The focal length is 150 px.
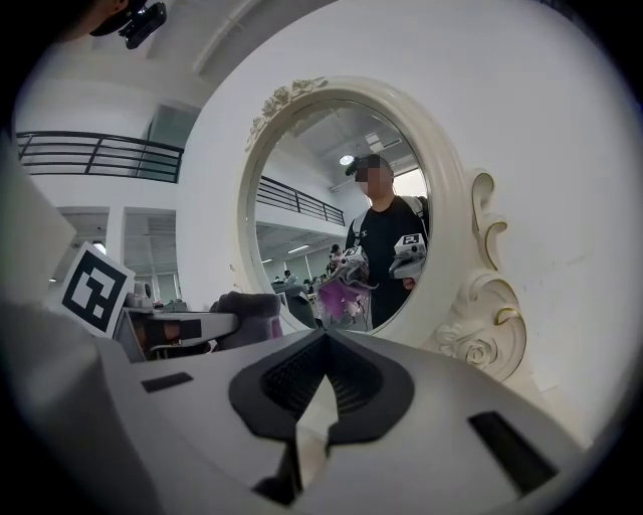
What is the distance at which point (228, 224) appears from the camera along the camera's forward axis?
441 millimetres

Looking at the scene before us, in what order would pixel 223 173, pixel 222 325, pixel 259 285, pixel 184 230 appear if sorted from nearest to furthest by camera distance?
pixel 222 325, pixel 259 285, pixel 223 173, pixel 184 230

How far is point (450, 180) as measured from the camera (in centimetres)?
14.3

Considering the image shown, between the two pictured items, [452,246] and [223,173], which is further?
[223,173]

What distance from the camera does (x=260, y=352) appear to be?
7.0cm

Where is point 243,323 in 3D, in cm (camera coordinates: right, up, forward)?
(-10.0, -8.2, 16.5)

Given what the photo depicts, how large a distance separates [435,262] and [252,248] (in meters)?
0.444

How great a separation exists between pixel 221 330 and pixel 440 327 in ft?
0.890

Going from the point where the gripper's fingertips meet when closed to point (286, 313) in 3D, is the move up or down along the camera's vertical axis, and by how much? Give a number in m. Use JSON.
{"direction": "down", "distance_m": 0.096}

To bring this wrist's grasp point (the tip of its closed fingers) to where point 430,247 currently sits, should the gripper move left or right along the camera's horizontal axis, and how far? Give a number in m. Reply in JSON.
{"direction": "right", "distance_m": 0.135}

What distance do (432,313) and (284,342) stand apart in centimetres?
17.9

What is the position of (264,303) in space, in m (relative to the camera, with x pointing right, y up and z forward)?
(-0.077, -0.060, 0.182)

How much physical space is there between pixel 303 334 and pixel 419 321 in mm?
158

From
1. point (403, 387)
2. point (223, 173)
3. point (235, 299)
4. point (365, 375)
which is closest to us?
point (403, 387)

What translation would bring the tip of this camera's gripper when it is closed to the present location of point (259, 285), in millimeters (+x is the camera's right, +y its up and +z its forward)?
(-175, -27, 293)

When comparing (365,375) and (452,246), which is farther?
(452,246)

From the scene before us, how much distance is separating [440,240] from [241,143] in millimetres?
598

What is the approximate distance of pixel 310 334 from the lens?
0.096 m

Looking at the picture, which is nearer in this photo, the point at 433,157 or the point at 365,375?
the point at 365,375

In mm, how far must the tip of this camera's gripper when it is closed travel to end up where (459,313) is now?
186

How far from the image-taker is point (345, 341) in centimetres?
8.7

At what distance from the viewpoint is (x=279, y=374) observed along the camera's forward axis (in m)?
0.061

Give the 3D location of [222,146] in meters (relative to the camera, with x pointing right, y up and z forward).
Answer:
(-0.436, 0.468, 0.489)

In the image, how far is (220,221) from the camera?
48.2cm

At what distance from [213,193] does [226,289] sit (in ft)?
1.310

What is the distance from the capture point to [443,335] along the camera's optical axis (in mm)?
162

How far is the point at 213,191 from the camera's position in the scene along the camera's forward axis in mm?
527
